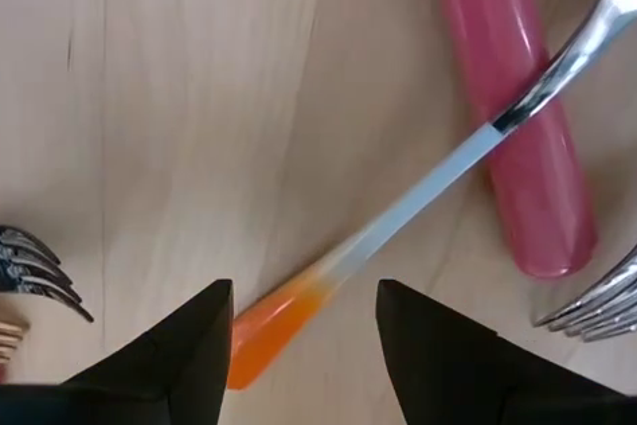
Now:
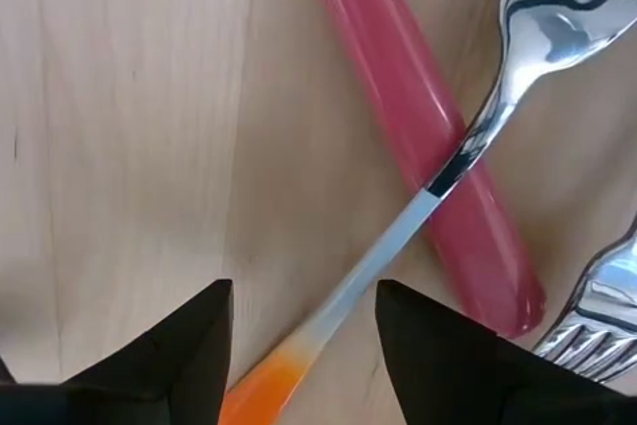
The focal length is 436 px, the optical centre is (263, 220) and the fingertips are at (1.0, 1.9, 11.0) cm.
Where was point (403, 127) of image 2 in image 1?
[483, 57]
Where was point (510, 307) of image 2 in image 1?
[560, 248]
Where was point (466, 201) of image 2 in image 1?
[533, 138]
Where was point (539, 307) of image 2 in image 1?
[589, 252]
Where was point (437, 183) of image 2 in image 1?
[502, 120]
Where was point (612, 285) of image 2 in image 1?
out of view
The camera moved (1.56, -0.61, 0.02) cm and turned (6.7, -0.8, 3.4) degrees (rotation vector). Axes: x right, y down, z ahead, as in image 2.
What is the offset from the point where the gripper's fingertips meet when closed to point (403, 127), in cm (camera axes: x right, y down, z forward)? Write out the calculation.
Match in image 1: (483, 57)
Lens distortion: small
Without the rotation = (483, 57) rotated by (-6.7, 0.8, -3.4) degrees = (474, 100)
Parallax in x = 474 - 403 = 71 px
Pixels from centre = 474 - 263 = 211 px
Depth = (focal length · move right - pixels from centre · move ahead) / parallax = (436 · 1.56 - 211 · 0.02) / 71 = (680.16 - 4.22) / 71 = 675.94 / 71 = 9.5 cm
Right of the camera = (x - centre x) · depth / focal length = (403 - 263) · 9.5 / 436 = 3.1 cm
Down from the camera = (y - centre y) · depth / focal length = (127 - 220) · 9.5 / 436 = -2.0 cm
Offset = (right, down, depth) - fingertips = (3.1, -2.0, 9.5) - (1.0, 1.9, 11.0) = (2.1, -3.9, -1.5) cm
If I closed now, would that point be between the fingertips? no
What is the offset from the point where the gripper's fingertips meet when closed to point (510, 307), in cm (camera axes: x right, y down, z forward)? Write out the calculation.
Match in image 1: (560, 248)
Lens distortion: small
Without the rotation = (560, 248) rotated by (-6.7, 0.8, -3.4) degrees = (575, 282)
Parallax in x = 575 - 510 = 65 px
Pixels from centre = 575 - 263 = 312 px
Depth = (focal length · move right - pixels from centre · move ahead) / parallax = (436 · 1.56 - 312 · 0.02) / 65 = (680.16 - 6.24) / 65 = 673.92 / 65 = 10.4 cm
Right of the camera = (x - centre x) · depth / focal length = (510 - 263) · 10.4 / 436 = 5.9 cm
Down from the camera = (y - centre y) · depth / focal length = (307 - 220) · 10.4 / 436 = 2.1 cm
Offset = (right, down, depth) - fingertips = (5.9, 2.1, 10.4) - (1.0, 1.9, 11.0) = (4.9, 0.2, -0.6) cm
If I closed now, would that point be between the fingertips? maybe
